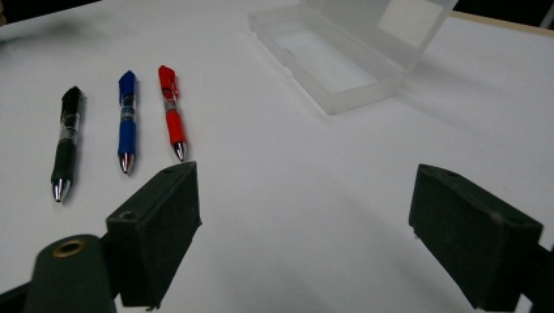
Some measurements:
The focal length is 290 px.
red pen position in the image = (171, 111)
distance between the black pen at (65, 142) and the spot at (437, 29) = 292 mm
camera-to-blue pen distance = 225 mm
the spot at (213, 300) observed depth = 135 mm
